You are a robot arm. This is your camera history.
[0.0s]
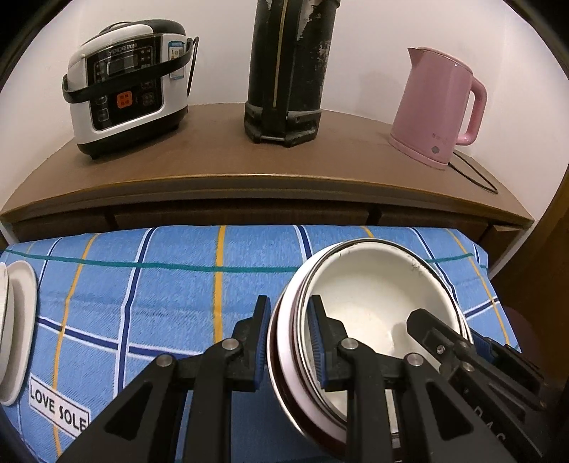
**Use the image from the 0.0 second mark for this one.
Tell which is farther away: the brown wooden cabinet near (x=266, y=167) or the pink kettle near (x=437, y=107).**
pink kettle

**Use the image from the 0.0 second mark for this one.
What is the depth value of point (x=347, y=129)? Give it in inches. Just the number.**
15.1

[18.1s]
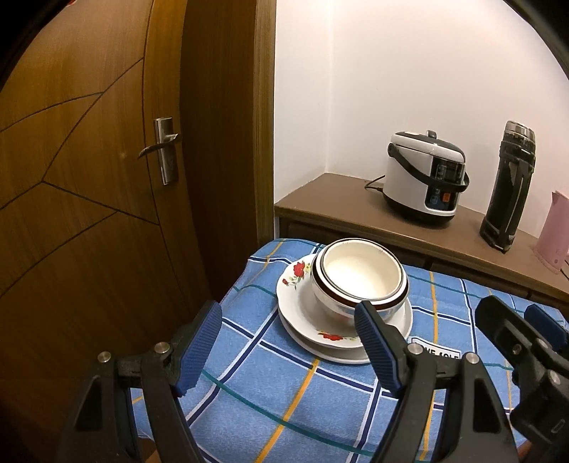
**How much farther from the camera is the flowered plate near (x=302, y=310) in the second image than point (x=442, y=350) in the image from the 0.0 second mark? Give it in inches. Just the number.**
7.7

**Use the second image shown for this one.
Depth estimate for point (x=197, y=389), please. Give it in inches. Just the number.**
7.4

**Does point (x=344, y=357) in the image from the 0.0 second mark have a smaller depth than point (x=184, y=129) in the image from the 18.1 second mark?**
Yes

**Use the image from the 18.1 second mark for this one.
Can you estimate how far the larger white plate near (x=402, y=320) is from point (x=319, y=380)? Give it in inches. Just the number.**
6.0

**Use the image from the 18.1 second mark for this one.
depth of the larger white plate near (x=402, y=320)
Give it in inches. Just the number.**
10.9

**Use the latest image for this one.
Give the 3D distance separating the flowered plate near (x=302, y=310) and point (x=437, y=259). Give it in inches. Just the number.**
12.9

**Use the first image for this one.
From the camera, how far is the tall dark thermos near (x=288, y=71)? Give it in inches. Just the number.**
7.5

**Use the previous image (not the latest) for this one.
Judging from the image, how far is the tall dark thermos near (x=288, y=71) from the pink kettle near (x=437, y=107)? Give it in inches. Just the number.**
11.0

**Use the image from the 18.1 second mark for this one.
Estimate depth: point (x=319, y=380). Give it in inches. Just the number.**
8.3

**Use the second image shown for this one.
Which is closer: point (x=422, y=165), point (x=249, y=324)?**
point (x=249, y=324)

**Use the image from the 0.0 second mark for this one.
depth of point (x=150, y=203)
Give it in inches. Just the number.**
8.4

